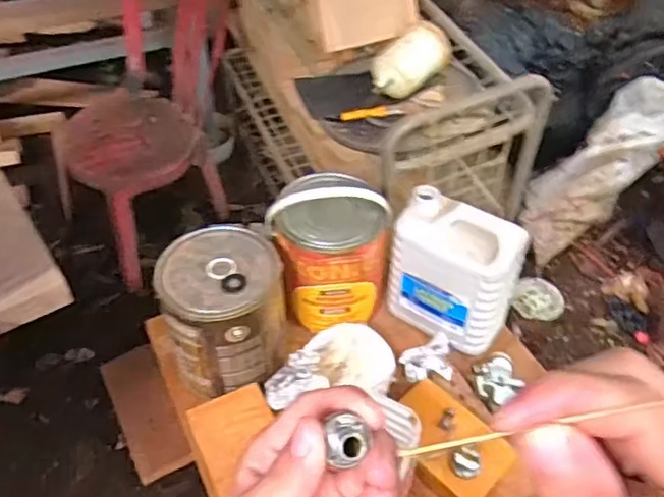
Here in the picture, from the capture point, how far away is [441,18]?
1.306 m

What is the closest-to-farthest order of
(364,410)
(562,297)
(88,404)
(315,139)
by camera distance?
1. (364,410)
2. (315,139)
3. (88,404)
4. (562,297)

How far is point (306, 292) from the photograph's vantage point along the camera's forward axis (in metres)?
0.909

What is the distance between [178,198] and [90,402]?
768 millimetres

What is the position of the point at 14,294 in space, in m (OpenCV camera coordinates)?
(-0.458, 0.067, 0.873)

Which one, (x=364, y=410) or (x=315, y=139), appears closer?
(x=364, y=410)

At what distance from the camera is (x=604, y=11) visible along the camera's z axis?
2.568 m

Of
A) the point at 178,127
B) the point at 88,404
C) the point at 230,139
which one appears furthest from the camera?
the point at 230,139

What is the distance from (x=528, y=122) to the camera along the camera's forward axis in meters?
1.119

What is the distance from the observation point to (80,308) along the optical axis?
205.7cm

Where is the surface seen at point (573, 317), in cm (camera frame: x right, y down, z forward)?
(77.3, 22.0, 193.0)

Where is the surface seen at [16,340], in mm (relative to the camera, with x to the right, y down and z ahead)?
(-1001, 293, 1919)

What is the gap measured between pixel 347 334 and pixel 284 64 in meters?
0.838

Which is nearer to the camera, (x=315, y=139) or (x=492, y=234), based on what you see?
(x=492, y=234)

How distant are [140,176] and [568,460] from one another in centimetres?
188.8

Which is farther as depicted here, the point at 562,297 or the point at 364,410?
the point at 562,297

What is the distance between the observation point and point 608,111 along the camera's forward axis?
2189 millimetres

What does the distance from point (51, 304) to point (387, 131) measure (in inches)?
23.26

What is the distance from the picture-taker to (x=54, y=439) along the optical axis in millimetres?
1709

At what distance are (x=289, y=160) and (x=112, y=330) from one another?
86.3 centimetres

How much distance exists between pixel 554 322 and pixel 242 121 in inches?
59.14

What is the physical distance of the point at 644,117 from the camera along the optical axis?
2.002m

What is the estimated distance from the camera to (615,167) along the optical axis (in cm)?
204.1
